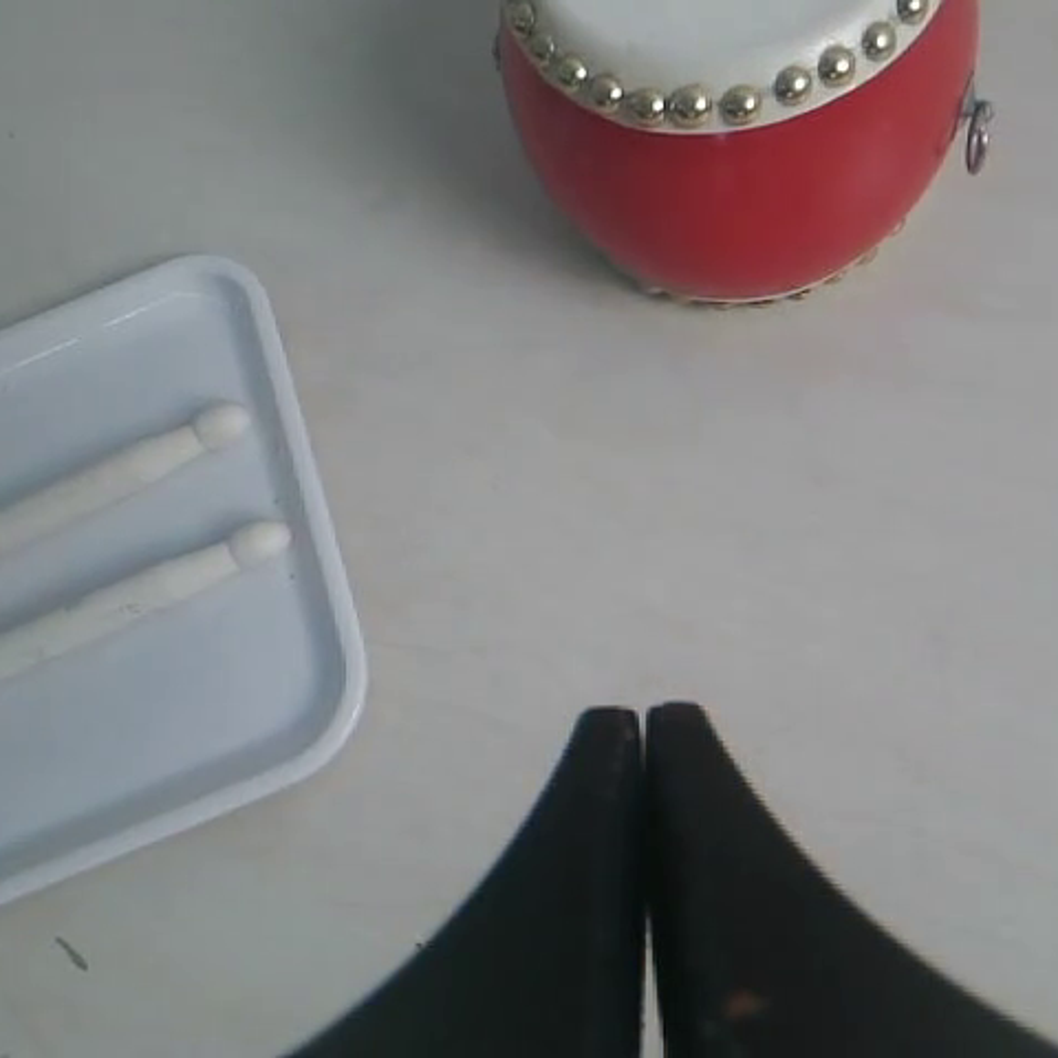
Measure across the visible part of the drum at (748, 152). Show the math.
Real size ~ 13.5 cm
Endpoints: (525, 152), (986, 152)
Size in the image = 986 - 525 = 461 px
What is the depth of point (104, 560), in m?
0.363
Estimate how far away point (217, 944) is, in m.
0.316
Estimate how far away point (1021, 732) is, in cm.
29.8
